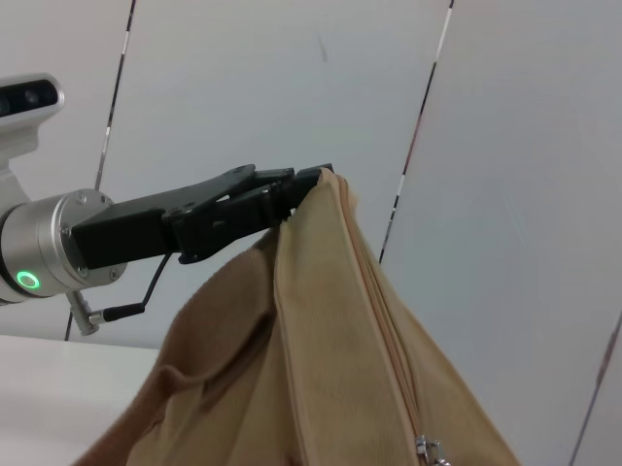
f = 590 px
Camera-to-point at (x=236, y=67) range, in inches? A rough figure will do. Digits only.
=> 29
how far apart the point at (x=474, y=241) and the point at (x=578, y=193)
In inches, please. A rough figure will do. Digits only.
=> 6
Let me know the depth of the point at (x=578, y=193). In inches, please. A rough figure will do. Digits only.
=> 30
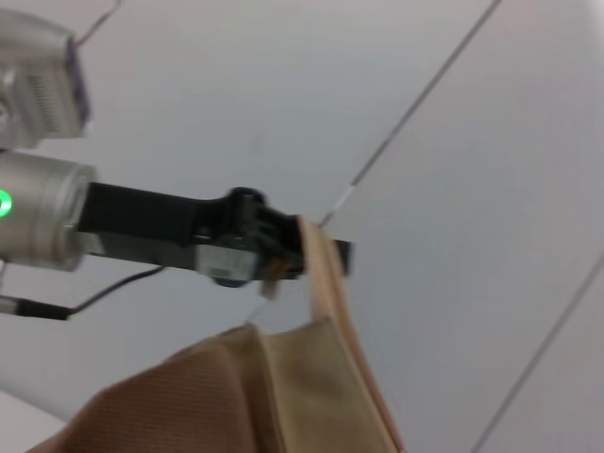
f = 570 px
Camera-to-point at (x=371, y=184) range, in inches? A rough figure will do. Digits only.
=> 30
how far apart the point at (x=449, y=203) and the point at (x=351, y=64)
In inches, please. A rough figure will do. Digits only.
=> 10
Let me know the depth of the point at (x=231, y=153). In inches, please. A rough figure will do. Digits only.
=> 30
